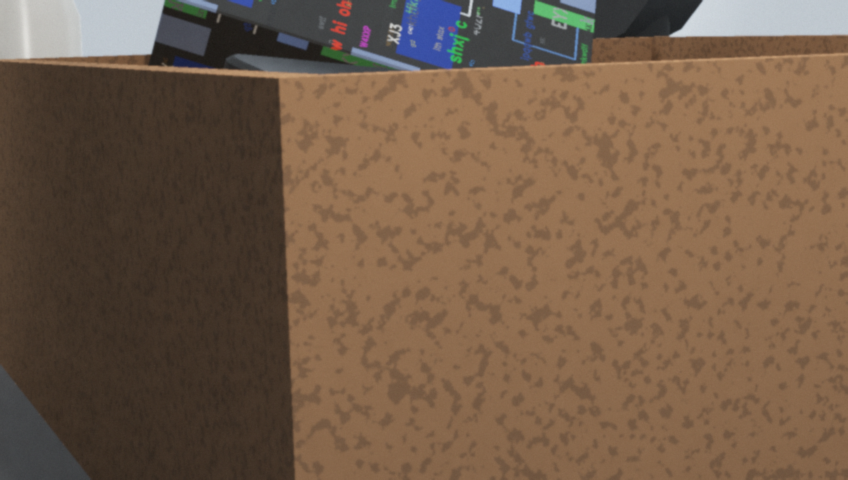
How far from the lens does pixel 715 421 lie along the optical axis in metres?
0.326

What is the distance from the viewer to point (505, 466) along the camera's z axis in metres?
0.311

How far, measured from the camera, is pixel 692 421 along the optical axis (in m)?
0.324

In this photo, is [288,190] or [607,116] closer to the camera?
[288,190]

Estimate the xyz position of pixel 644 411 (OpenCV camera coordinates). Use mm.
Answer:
(42, 32, 320)

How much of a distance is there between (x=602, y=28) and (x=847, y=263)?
1.775 ft

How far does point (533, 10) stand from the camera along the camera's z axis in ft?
2.239

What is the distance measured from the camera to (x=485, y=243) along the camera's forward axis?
304 mm

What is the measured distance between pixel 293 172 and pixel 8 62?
1.068 ft

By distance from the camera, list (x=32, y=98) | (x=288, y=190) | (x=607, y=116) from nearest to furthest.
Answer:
(x=288, y=190), (x=607, y=116), (x=32, y=98)

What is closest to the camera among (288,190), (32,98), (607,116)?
(288,190)

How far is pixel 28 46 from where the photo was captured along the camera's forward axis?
0.840 meters

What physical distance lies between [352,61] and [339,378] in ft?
1.155

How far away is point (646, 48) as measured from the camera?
750mm

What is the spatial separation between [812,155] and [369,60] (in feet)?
1.069

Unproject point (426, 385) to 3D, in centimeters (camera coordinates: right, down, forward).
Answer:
(0.0, 2.6, 30.3)

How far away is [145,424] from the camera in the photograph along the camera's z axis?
0.413 metres

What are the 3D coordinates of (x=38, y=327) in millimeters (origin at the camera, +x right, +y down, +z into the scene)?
(-129, 29, 568)

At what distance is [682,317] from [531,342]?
32 mm

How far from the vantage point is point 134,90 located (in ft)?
1.301

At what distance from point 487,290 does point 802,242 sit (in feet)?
0.220
